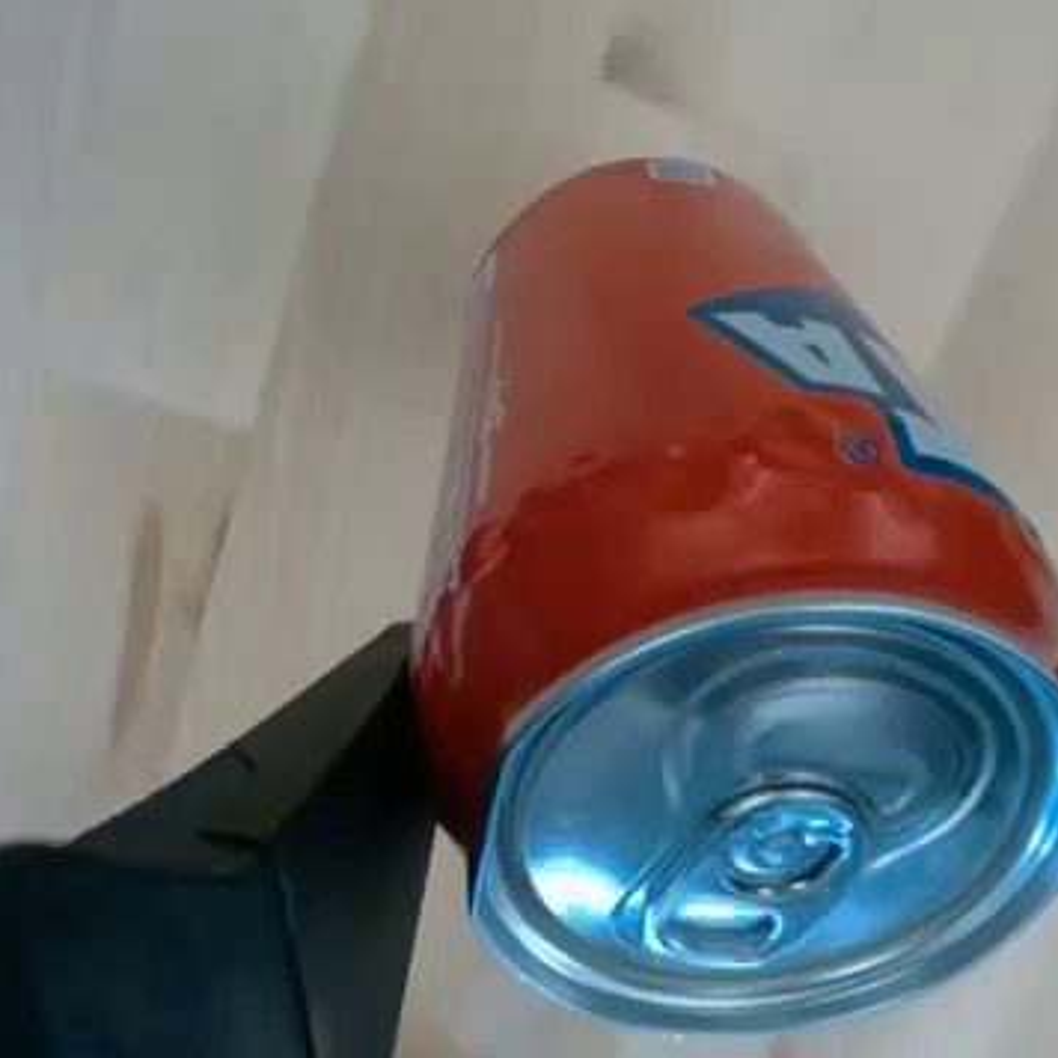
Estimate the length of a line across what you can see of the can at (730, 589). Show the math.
Physical size ~ 5.3 cm
Opposite edges: (413, 658), (1026, 526)
Size in the image = sqrt((1026 - 413)**2 + (658 - 526)**2) = 627 px
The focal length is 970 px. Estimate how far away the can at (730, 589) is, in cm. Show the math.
Depth = focal length * physical size / size in the image = 970 * 5.3 / 627 = 8.2 cm
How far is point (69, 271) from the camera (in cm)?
20.3
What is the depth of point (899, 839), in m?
0.084
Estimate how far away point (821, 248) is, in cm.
21.7
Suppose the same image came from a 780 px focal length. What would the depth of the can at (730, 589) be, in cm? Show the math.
Depth = focal length * physical size / size in the image = 780 * 5.3 / 627 = 6.6 cm
